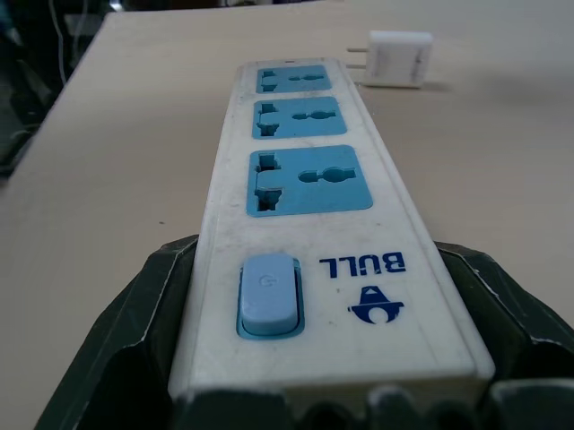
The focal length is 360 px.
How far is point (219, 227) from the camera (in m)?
0.086
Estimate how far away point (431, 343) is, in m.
0.062
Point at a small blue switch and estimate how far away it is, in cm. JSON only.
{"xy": [267, 302], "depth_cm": 6.6}
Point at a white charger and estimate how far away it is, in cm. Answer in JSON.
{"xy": [397, 54], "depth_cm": 24.1}
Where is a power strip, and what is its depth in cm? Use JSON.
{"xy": [324, 297], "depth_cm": 7.0}
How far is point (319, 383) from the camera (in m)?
0.059
